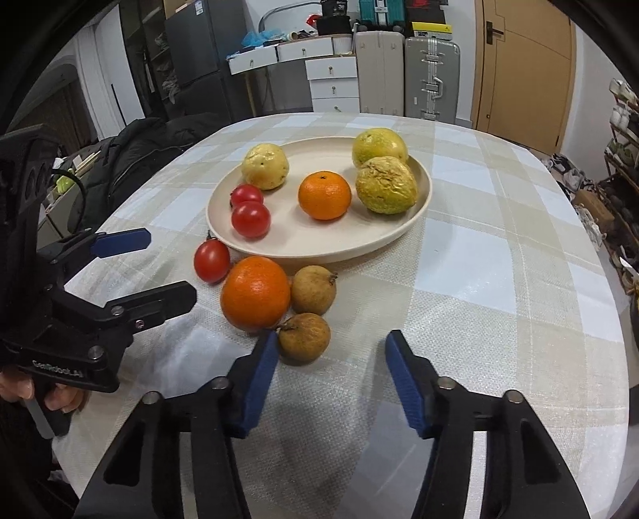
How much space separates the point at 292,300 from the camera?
0.544 ft

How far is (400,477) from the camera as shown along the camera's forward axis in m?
0.102

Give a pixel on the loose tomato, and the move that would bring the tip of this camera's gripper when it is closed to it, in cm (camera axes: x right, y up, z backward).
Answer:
[212, 261], offset (-9.9, 4.8, -5.7)

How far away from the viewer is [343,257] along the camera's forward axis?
17.7 cm

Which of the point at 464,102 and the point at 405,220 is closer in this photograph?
the point at 405,220

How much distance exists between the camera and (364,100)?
61.33 inches

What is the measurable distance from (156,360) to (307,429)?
0.139m

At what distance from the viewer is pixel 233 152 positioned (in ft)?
1.398

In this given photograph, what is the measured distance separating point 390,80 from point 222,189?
1.823m

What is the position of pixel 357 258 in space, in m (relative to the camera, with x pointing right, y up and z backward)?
(0.023, 0.014, -0.208)

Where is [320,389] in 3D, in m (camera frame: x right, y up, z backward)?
(-0.006, -0.072, -0.143)

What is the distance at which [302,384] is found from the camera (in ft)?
0.478

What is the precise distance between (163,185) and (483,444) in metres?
0.594

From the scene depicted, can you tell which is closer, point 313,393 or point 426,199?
point 313,393

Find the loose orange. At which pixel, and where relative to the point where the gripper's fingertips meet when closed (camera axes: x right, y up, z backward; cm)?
[256, 294], offset (-4.7, 2.5, -1.8)

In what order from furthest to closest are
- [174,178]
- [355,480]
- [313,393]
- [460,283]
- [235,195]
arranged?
[174,178] > [235,195] > [460,283] > [313,393] > [355,480]

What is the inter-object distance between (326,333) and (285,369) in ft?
0.130

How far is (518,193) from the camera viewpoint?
26.5 cm

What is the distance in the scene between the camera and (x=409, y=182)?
0.646 feet
